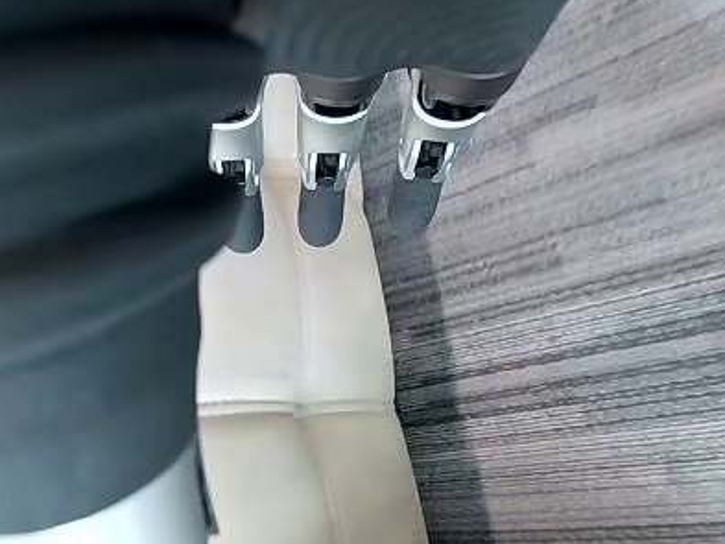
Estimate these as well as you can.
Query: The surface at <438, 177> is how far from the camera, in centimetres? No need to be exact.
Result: 16 centimetres, roughly.
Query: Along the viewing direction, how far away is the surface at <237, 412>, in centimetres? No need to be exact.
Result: Its depth is about 33 centimetres.
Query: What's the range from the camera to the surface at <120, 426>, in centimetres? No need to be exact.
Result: About 6 centimetres.
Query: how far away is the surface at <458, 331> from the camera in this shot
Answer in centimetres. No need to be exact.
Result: Roughly 55 centimetres.
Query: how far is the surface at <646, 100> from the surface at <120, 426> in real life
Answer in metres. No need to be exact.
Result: The distance is about 0.54 metres.
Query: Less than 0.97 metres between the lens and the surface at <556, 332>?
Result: Yep
